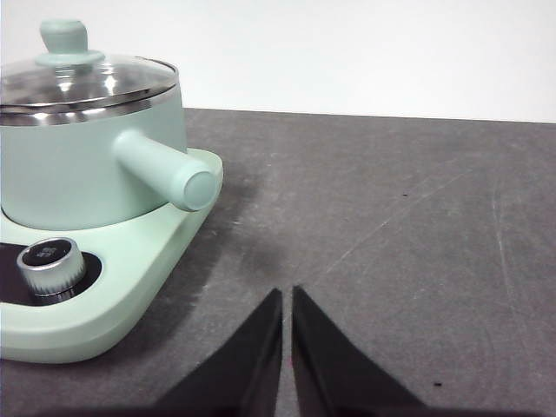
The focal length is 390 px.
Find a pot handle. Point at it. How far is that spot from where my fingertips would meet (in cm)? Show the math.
Where the fingertips would meet: at (288, 301), depth ≈ 12.3 cm
Pot handle: at (165, 168), depth ≈ 23.2 cm
Forward = object depth − fingertip depth = 23.2 − 12.3 = 10.9 cm
Right of the fingertips ≈ -7.2 cm
Down from the fingertips ≈ -5.2 cm
Straight-line distance = √(forward² + right² + down²) = √(10.9² + (-7.2)² + (-5.2)²) = 14.1 cm
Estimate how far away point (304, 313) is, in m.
0.102
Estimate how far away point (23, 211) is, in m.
0.286
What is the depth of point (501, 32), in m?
0.615
